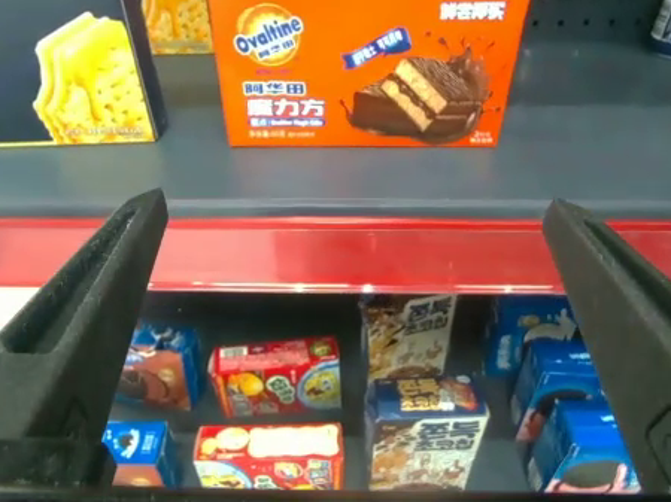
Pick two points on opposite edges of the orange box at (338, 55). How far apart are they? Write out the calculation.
Real size ~ 17.1 cm
Edge pixels: (216, 55), (516, 55)
Size in the image = 516 - 216 = 300 px
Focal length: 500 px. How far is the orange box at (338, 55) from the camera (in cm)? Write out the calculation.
Distance from the camera = focal length * real size / size in the image = 500 * 17.1 / 300 = 28.5 cm
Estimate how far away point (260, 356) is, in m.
0.570
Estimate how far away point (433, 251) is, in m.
0.262
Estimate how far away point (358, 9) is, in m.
0.265
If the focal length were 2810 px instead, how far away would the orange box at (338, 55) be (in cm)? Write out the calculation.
Distance from the camera = focal length * real size / size in the image = 2810 * 17.1 / 300 = 160.2 cm
